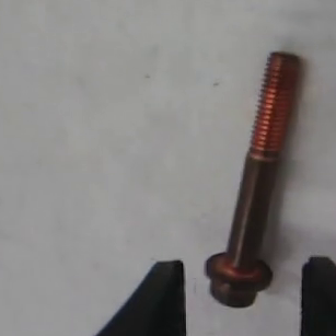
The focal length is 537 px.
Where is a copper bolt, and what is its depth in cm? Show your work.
Position in the image: (258, 170)
Opposite edges: (228, 306), (301, 61)
Size in pixels = √((301 - 228)² + (306 - 61)²) = 256 px
Real size ≈ 7.1 cm
Distance from the camera = focal length × real size / size in pixels = 537 × 7.1 / 256 = 14.9 cm
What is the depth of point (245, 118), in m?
0.152
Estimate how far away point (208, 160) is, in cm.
15.9
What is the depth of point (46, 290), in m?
0.195
